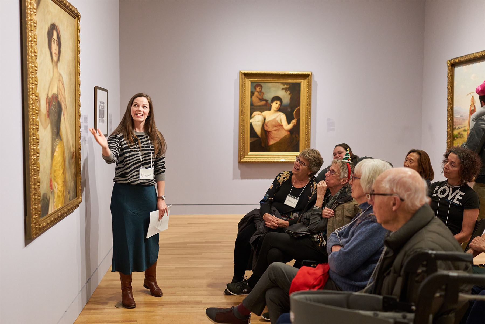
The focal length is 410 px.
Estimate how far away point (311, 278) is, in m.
2.705
